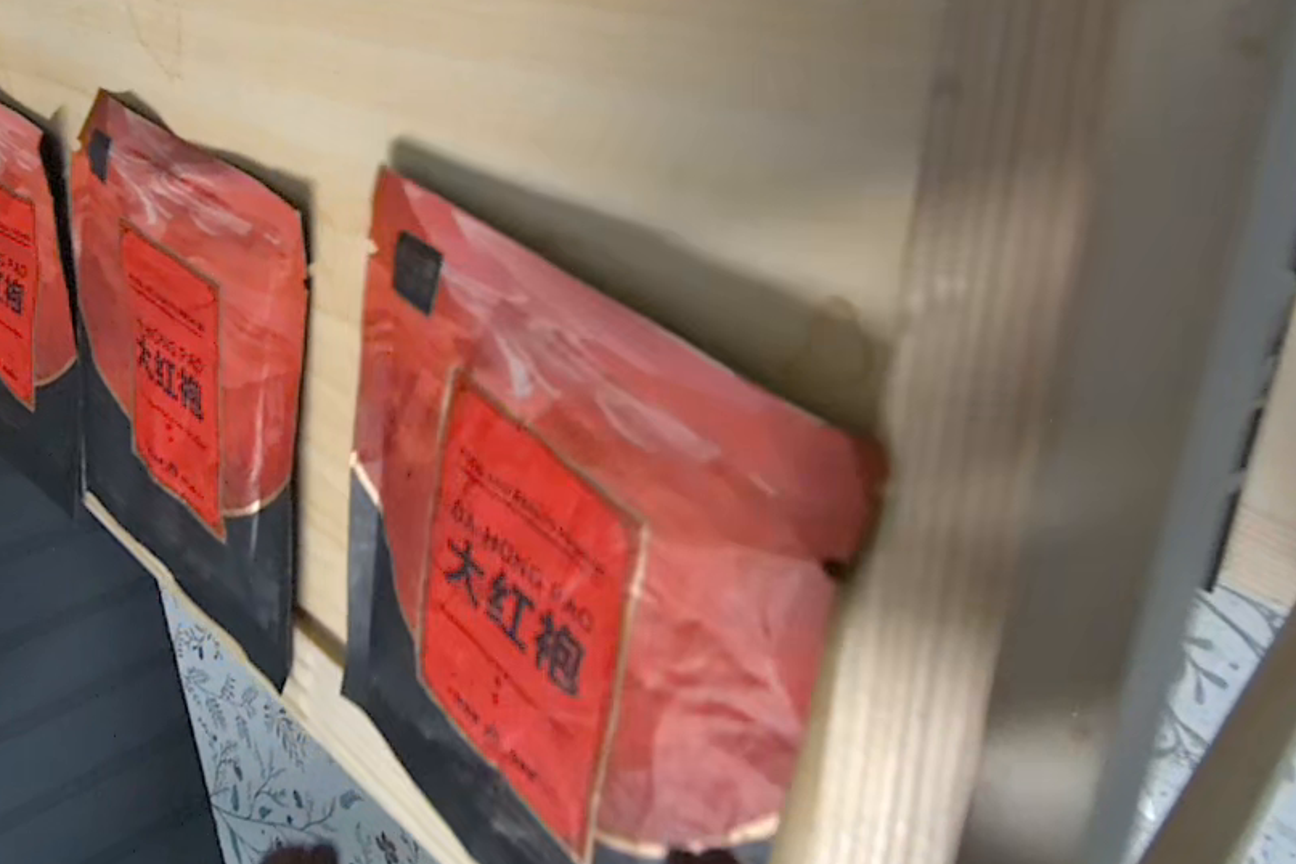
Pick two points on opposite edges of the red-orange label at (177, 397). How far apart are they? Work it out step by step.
True span ≈ 4.8 cm
Opposite edges: (168, 253), (185, 503)
Span in the image = sqrt((185 - 168)^2 + (503 - 253)^2) = 251 px
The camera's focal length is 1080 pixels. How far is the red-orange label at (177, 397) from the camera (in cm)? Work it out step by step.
Depth = focal length * true span / span in the image = 1080 * 4.8 / 251 = 20.7 cm
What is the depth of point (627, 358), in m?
0.12
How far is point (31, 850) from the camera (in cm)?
75.9
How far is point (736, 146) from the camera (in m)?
0.11
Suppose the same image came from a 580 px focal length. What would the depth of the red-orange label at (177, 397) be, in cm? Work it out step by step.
Depth = focal length * true span / span in the image = 580 * 4.8 / 251 = 11.1 cm
